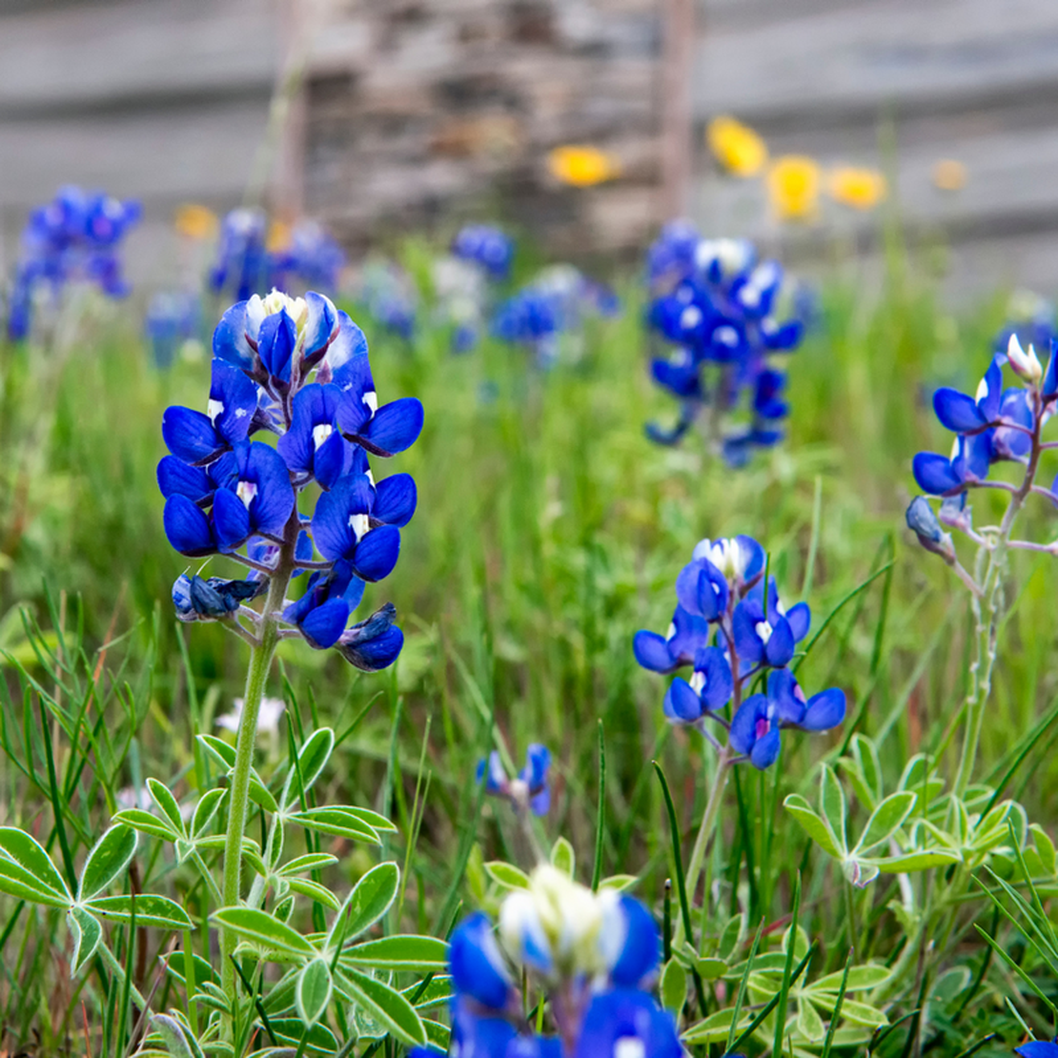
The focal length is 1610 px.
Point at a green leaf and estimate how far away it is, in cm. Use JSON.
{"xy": [143, 909], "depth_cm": 33.7}
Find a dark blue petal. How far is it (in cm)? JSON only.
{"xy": [636, 946], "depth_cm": 25.3}
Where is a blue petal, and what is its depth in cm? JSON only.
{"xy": [478, 963], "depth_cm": 25.2}
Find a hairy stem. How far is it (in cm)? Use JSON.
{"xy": [249, 741], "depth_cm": 32.2}
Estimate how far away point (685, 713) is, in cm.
37.3
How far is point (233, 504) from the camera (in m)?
0.32
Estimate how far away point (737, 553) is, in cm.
38.2
